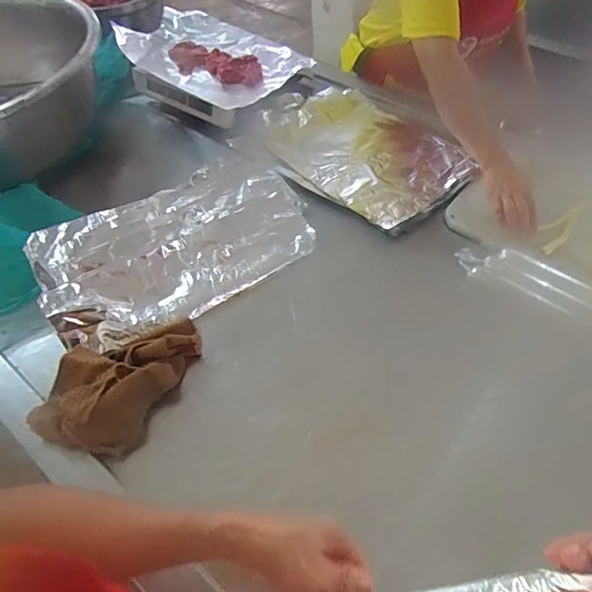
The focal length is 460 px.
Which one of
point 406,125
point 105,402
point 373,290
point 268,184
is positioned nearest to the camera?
point 105,402

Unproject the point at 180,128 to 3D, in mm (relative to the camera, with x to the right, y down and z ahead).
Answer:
(-272, -399, 1087)

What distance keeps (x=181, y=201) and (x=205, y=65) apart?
0.392m

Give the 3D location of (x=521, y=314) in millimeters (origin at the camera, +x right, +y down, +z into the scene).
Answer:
(362, 29, 726)

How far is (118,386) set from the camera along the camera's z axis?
635 millimetres

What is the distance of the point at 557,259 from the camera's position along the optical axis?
77.2 cm

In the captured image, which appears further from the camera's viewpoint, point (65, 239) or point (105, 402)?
point (65, 239)

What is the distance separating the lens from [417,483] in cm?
74.7

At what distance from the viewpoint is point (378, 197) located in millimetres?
898

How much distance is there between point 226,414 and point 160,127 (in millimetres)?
757

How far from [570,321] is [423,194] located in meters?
0.354

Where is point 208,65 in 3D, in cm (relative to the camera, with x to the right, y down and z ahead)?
(-20.0, -53.2, 104.7)

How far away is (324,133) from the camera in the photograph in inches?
40.21

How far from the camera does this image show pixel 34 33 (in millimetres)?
1072

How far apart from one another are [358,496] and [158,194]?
0.635 meters

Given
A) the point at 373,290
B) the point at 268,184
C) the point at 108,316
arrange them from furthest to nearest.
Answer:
the point at 268,184
the point at 373,290
the point at 108,316

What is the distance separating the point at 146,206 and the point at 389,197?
0.461m

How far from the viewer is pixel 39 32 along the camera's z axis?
3.493 feet

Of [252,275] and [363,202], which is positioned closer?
[252,275]

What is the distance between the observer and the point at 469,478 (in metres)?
0.736

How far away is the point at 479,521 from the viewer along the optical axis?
0.721 meters

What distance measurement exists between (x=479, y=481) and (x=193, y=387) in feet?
1.543
